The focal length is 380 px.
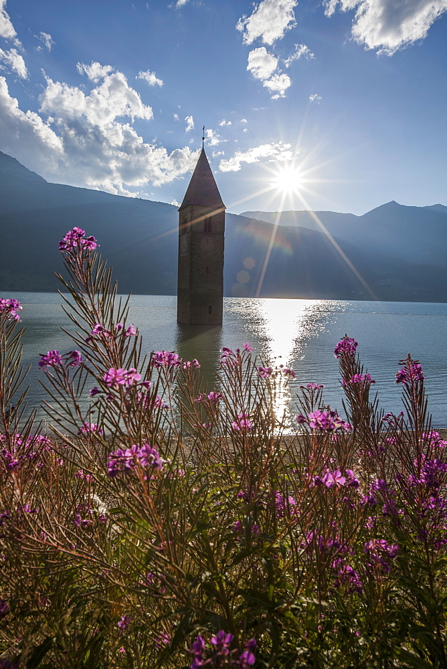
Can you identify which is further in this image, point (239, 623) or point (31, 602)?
point (31, 602)

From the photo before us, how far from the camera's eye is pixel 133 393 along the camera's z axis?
4.50 feet

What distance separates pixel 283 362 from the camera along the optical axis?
22141mm

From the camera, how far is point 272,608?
1393 mm

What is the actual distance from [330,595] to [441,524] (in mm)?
671

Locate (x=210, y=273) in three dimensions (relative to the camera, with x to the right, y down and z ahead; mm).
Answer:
(-1474, -6916, 43062)

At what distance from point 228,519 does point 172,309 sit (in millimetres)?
76987

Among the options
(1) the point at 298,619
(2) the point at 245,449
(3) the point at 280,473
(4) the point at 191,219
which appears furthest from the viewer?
(4) the point at 191,219

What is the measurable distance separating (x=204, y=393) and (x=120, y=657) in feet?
5.03

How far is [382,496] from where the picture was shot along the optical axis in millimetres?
2166

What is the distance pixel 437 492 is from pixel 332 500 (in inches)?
22.7

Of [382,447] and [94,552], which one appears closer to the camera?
[94,552]

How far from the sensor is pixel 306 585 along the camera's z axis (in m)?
1.64

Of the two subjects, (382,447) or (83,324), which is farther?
(83,324)

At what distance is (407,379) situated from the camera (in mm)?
2234

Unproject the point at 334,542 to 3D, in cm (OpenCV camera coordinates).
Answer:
(53, 98, 180)

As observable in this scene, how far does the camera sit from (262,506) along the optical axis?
1.82 meters

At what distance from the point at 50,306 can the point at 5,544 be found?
82667 mm

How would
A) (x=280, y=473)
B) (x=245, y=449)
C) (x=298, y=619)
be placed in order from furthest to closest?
(x=280, y=473) > (x=245, y=449) > (x=298, y=619)

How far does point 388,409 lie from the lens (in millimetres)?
12703

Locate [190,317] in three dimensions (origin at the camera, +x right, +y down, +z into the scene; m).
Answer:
(-3.67, -1.89, 42.22)

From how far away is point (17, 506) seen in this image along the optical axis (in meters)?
1.69

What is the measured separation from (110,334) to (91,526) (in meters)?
1.21
